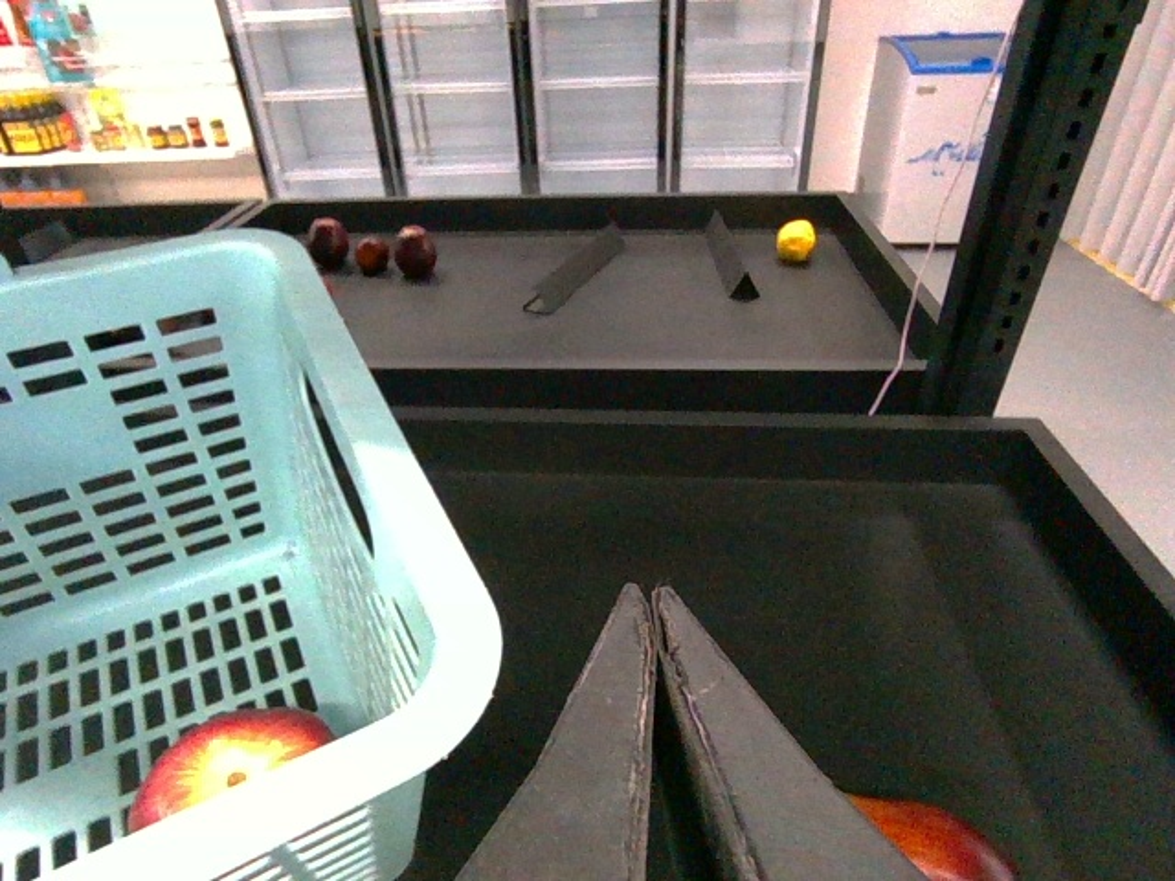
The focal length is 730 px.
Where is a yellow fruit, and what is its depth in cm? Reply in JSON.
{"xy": [794, 241], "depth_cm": 127.3}
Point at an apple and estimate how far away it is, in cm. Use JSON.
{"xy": [223, 757], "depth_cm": 28.2}
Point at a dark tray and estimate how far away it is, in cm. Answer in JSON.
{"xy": [827, 553], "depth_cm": 70.3}
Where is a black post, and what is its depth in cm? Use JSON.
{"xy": [1029, 184], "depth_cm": 64.3}
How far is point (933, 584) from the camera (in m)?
0.666
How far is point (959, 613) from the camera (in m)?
0.636
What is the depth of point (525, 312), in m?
1.141
